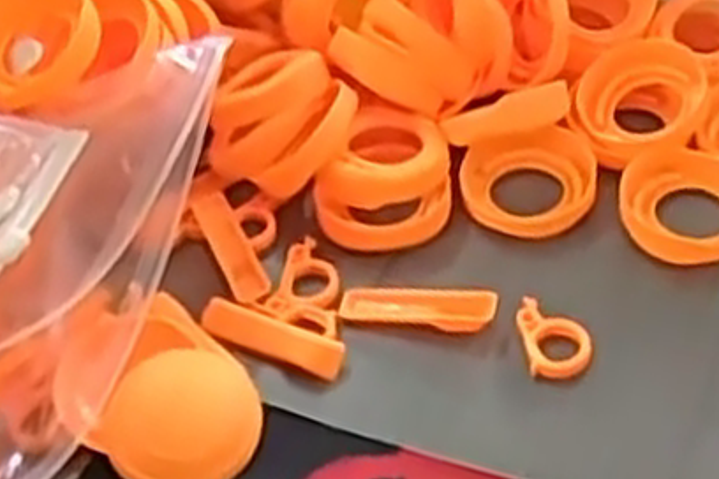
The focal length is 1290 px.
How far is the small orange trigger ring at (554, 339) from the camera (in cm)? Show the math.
Endpoints: (535, 298), (535, 378)
Actual span ≈ 3.1 cm
Span in pixels = 378 − 298 = 80 px
Distance = focal length × actual span ÷ span in pixels = 1290 × 3.1 ÷ 80 = 50.0 cm
